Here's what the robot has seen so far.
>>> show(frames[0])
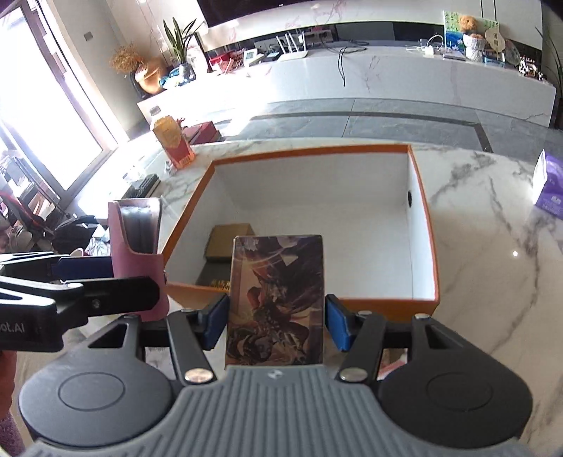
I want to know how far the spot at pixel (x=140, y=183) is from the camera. That's 0.628 m.
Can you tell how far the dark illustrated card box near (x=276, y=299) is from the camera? I'd say 0.133 m.
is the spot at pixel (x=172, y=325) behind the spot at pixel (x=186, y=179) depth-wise No
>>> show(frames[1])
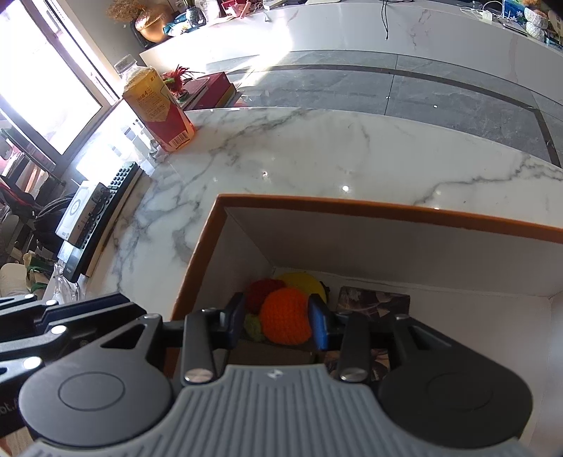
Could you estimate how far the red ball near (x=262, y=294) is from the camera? Somewhere near 0.180 m.
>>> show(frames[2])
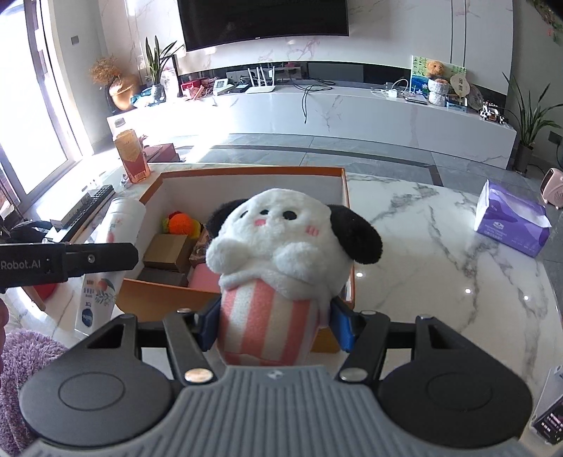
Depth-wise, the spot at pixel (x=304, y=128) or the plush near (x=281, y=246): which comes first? That's the plush near (x=281, y=246).
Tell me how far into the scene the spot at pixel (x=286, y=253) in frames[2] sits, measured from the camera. Roughly 0.103 m from the viewpoint.
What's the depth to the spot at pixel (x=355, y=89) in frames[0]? The spot at pixel (x=355, y=89) in frames[0] sits about 1.432 m away.
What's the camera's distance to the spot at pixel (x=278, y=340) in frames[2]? Roughly 0.097 m from the viewpoint.
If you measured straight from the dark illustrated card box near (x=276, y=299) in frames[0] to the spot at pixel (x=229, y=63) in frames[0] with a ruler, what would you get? My estimate is 2.028 m.
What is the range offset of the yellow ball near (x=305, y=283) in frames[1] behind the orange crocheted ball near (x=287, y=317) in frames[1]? Around 0.031 m, I think.
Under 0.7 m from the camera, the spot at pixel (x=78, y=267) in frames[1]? Yes
